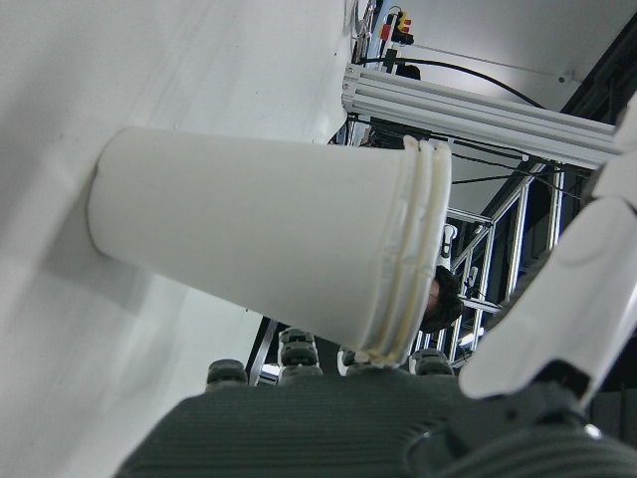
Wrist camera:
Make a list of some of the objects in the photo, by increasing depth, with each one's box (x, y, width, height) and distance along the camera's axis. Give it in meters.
1. white plastic cup: [89, 127, 361, 236]; 0.135 m
2. aluminum profile frame: [341, 64, 278, 105]; 0.636 m

